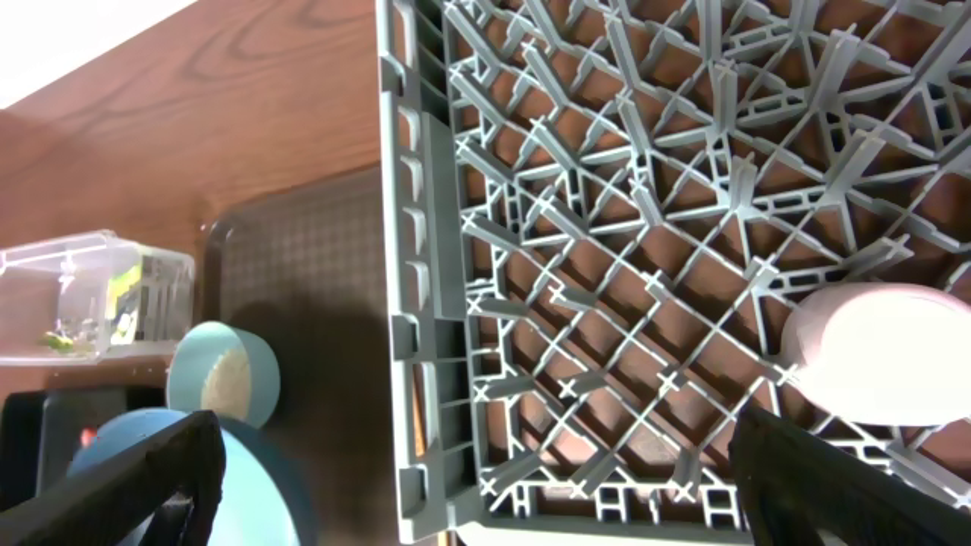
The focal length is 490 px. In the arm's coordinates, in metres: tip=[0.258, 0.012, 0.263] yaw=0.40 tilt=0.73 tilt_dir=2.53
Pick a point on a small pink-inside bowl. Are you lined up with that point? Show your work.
Small pink-inside bowl: pixel (874, 334)
Where the gripper would land, going straight down: (652, 382)
Offset right in the picture ≈ 0.103 m
Offset up in the picture ≈ 0.027 m
Picture right, in the arm's axes = (cos(yaw), sin(yaw)) = (cos(0.40), sin(0.40)) = (0.921, 0.389)
Picture up, in the arm's axes = (-sin(yaw), cos(yaw)) = (-0.389, 0.921)
Move = offset right · picture right + offset up · picture up = 0.103 · (0.921, 0.389) + 0.027 · (-0.389, 0.921) = (0.084, 0.065) m
Target = tip + move = (0.258, 0.012) + (0.084, 0.065) = (0.342, 0.077) m
Length of the move = √(0.084² + 0.065²) = 0.106 m
Lined up (within 0.02 m)? 0.106 ≥ 0.02, so no
